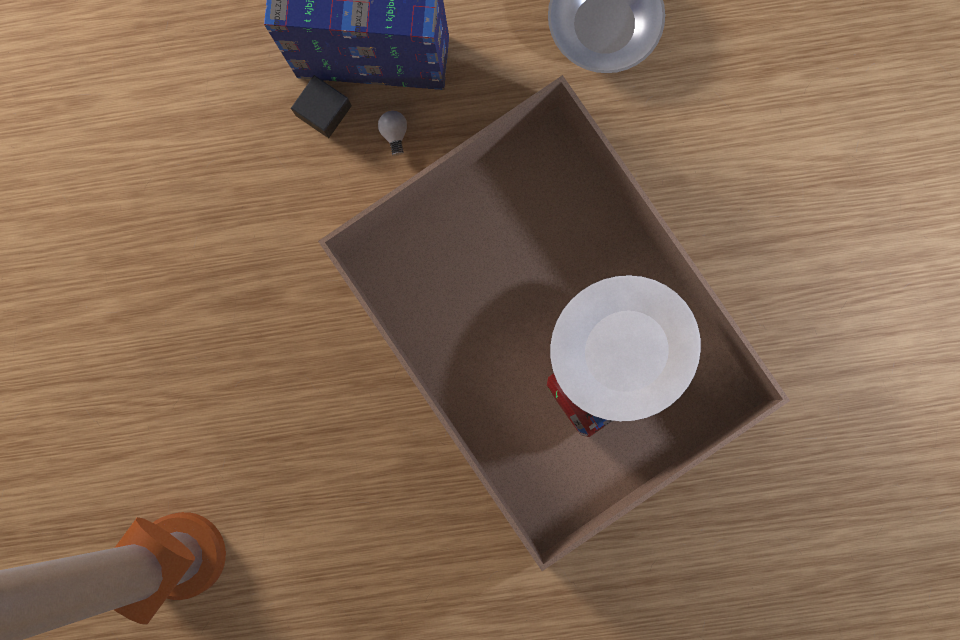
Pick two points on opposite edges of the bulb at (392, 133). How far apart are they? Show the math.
Actual span ~ 4.7 cm
Opposite edges: (392, 111), (392, 155)
Span in pixels = 155 - 111 = 44 px
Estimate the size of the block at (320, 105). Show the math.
Actual span ~ 5.1 cm
Opposite edges: (302, 93), (341, 120)
Span in pixels = sqrt((341 - 302)**2 + (120 - 93)**2) = 47 px
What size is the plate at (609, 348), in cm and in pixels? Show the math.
Actual span ~ 15.2 cm
Opposite edges: (551, 348), (700, 348)
Span in pixels = 700 - 551 = 149 px
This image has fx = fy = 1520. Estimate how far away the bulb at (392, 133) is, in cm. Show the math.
Distance from the camera = focal length * actual span / span in pixels = 1520 * 4.7 / 44 = 162.4 cm
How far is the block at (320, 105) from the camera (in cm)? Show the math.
Distance from the camera = focal length * actual span / span in pixels = 1520 * 5.1 / 47 = 164.9 cm
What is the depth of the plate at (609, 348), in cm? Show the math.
Distance from the camera = focal length * actual span / span in pixels = 1520 * 15.2 / 149 = 155.1 cm
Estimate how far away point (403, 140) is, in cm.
166.1
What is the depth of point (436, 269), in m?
1.648
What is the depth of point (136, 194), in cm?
166.4
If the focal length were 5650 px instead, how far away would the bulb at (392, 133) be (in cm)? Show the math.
Distance from the camera = focal length * actual span / span in pixels = 5650 * 4.7 / 44 = 603.5 cm
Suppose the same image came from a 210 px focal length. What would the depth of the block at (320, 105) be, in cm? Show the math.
Distance from the camera = focal length * actual span / span in pixels = 210 * 5.1 / 47 = 22.8 cm
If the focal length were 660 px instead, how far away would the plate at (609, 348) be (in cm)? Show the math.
Distance from the camera = focal length * actual span / span in pixels = 660 * 15.2 / 149 = 67.3 cm
